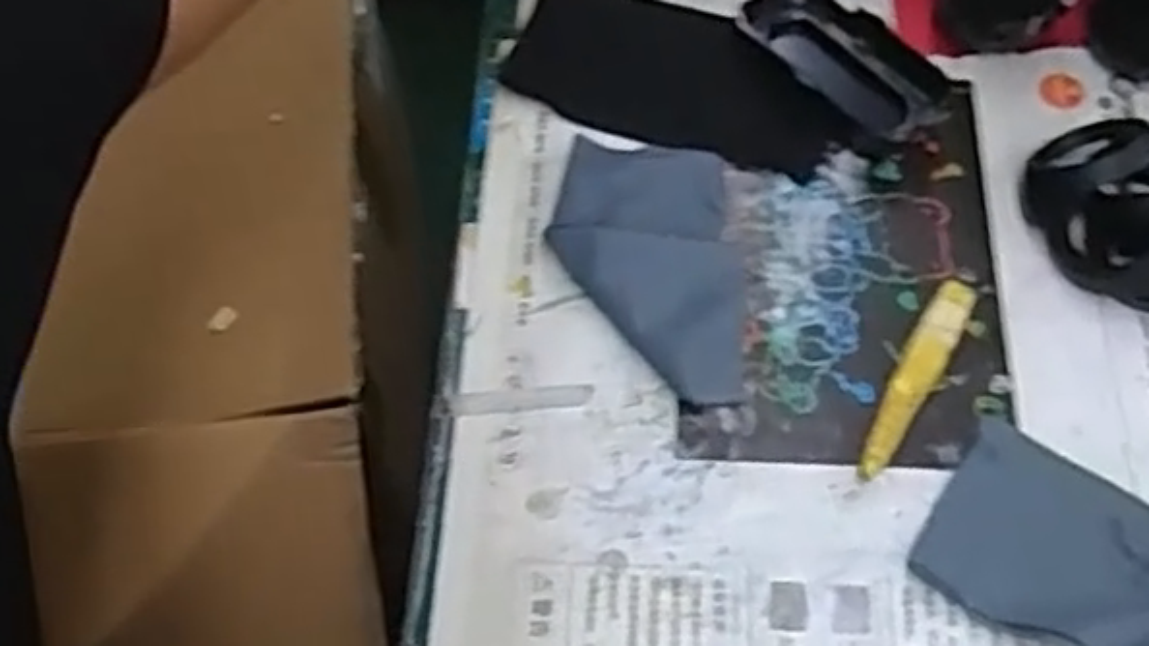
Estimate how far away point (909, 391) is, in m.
0.527
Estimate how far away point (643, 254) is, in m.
0.549
